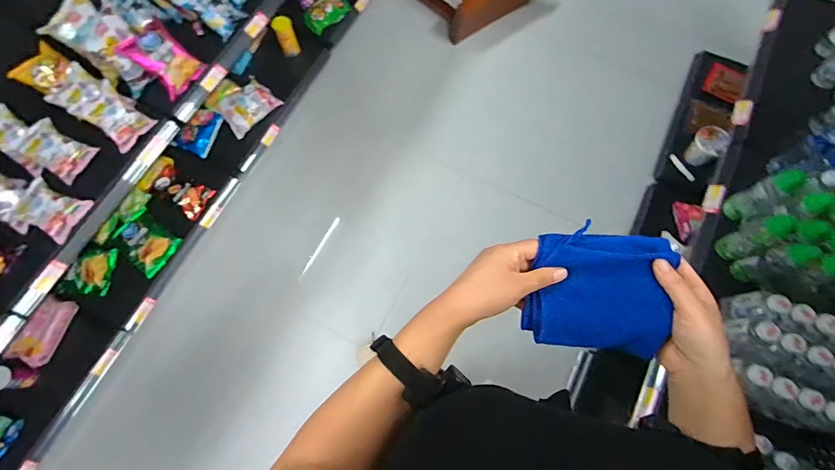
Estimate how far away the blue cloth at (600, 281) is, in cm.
44.1
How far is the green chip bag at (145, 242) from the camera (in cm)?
151.4
